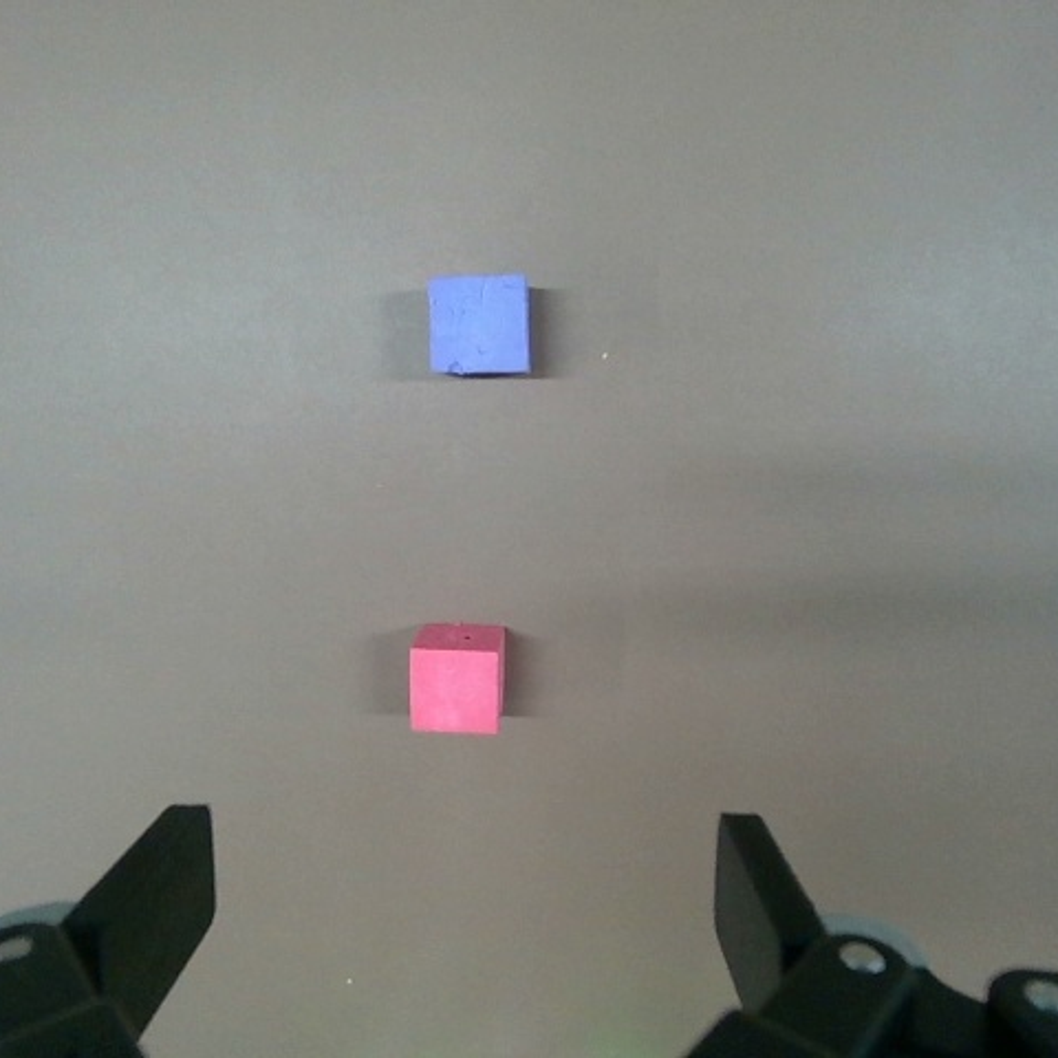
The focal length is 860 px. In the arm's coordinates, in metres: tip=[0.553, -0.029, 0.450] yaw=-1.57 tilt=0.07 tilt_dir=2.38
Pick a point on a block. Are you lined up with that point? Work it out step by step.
Block: pixel (457, 660)
Spot straight below the gripper: (536, 537)
Gap right in the image ≈ -0.054 m
Gap up in the image ≈ -0.075 m
Image right, in the arm's axes = (cos(yaw), sin(yaw)) = (cos(-1.57), sin(-1.57)) = (0.001, -1.000)
Image up, in the arm's axes = (-sin(yaw), cos(yaw)) = (1.000, 0.001)
Move = gap right · image right + gap up · image up = -0.054 · (0.001, -1.000) + (-0.075) · (1.000, 0.001) = (-0.075, 0.054) m
Target = tip + move = (0.553, -0.029) + (-0.075, 0.054) = (0.478, 0.025) m
Length of the move = √((-0.075)² + 0.054²) = 0.092 m
Lined up (within 0.02 m)? 0.092 ≥ 0.02, so no
